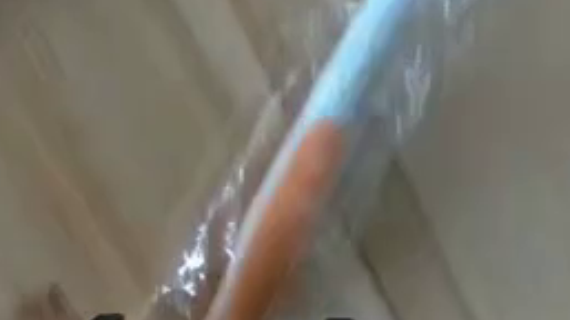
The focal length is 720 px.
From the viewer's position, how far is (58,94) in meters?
0.104

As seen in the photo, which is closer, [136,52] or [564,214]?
[136,52]

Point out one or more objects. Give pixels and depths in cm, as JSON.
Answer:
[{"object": "orange-and-white wrapped brush", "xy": [267, 254], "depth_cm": 11.8}]

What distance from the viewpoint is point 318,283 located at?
0.398ft

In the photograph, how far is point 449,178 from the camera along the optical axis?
12.3cm

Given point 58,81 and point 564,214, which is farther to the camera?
point 564,214

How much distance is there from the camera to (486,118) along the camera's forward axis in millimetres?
123

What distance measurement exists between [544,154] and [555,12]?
22mm

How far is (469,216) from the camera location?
12.6cm

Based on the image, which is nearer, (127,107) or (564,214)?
(127,107)

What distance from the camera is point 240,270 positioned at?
11.7 centimetres

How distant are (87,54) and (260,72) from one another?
0.026 metres

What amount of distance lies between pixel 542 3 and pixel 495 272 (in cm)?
4.4

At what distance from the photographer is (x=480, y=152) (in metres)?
0.124

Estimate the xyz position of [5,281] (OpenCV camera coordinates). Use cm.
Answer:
(-4.4, 1.9, 10.8)

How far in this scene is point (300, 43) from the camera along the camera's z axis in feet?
0.369

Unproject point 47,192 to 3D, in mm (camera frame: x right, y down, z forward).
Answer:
(-37, 5, 107)

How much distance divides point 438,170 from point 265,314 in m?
0.037
